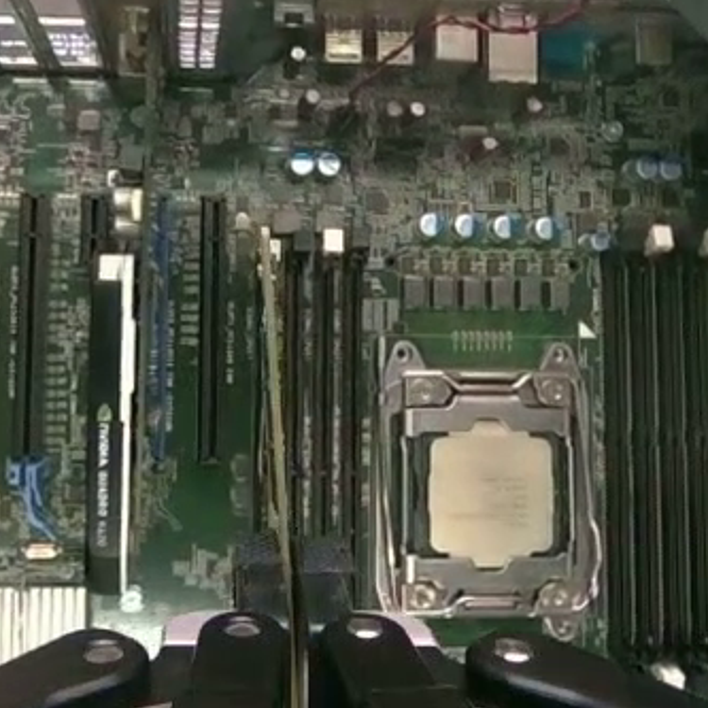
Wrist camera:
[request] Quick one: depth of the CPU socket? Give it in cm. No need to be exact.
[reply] 28 centimetres.
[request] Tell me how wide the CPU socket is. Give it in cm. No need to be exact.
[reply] Close to 7 centimetres.
